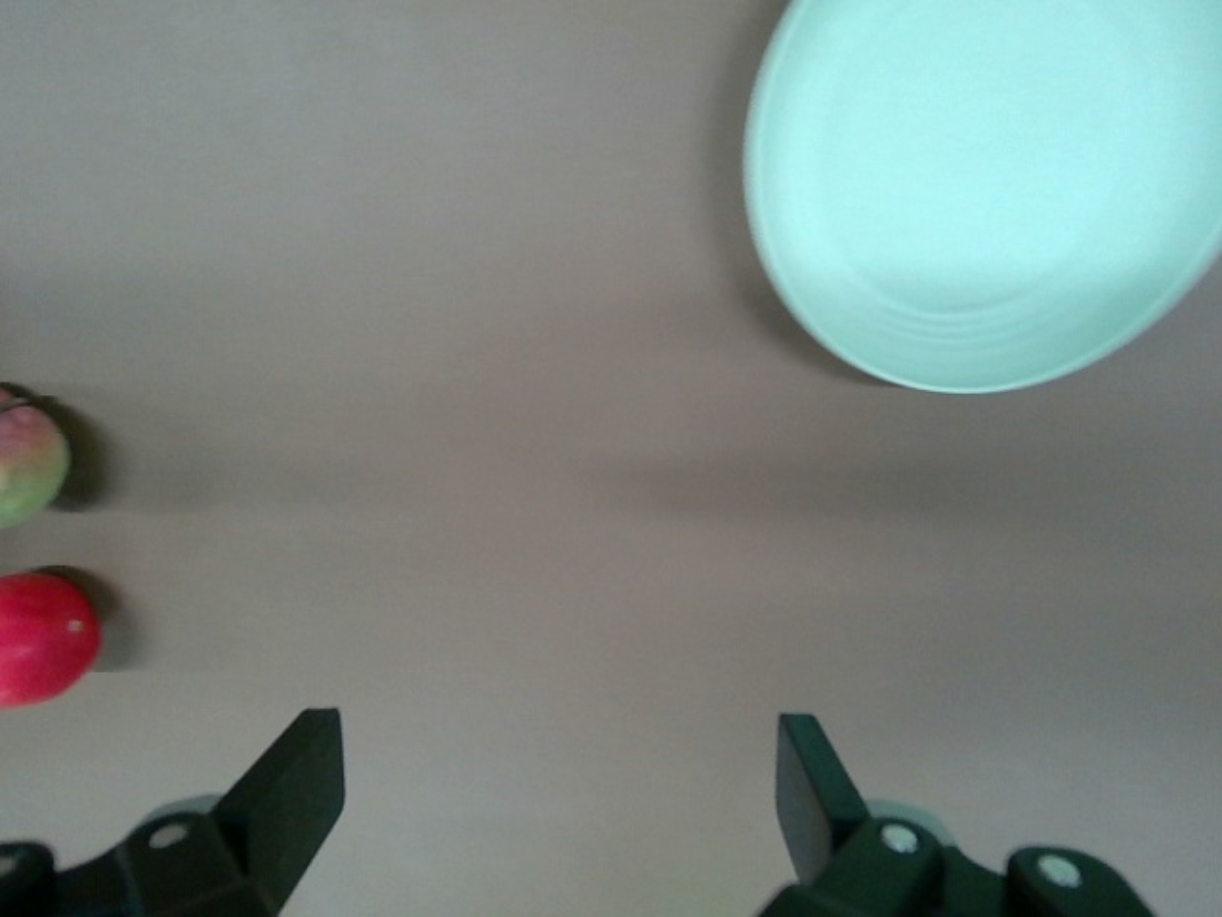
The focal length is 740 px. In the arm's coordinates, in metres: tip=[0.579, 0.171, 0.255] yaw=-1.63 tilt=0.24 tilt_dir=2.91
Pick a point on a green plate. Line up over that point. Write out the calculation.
Green plate: pixel (986, 176)
Going straight down, the gripper lands at: (610, 409)
Gap right in the image ≈ 0.180 m
Gap up in the image ≈ 0.119 m
Image right, in the arm's axes = (cos(yaw), sin(yaw)) = (cos(-1.63), sin(-1.63)) = (-0.059, -0.998)
Image up, in the arm's axes = (-sin(yaw), cos(yaw)) = (0.998, -0.059)
Move = gap right * image right + gap up * image up = 0.180 * (-0.059, -0.998) + 0.119 * (0.998, -0.059) = (0.108, -0.187) m
Goal = tip + move = (0.579, 0.171) + (0.108, -0.187) = (0.687, -0.016) m
Distance to move = sqrt(0.108^2 + (-0.187)^2) = 0.216 m
Lined up before the move (within 0.02 m)? 0.216 >= 0.02, so no
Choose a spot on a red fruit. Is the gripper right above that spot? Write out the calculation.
Red fruit: pixel (48, 621)
Going straight down, the gripper lands at: (610, 409)
Gap right in the image ≈ -0.324 m
Gap up in the image ≈ -0.116 m
Image right, in the arm's axes = (cos(yaw), sin(yaw)) = (cos(-1.63), sin(-1.63)) = (-0.059, -0.998)
Image up, in the arm's axes = (-sin(yaw), cos(yaw)) = (0.998, -0.059)
Move = gap right * image right + gap up * image up = -0.324 * (-0.059, -0.998) + (-0.116) * (0.998, -0.059) = (-0.097, 0.330) m
Goal = tip + move = (0.579, 0.171) + (-0.097, 0.330) = (0.482, 0.501) m
Distance to move = sqrt((-0.097)^2 + 0.330^2) = 0.344 m
Lined up (within 0.02 m)? 0.344 >= 0.02, so no
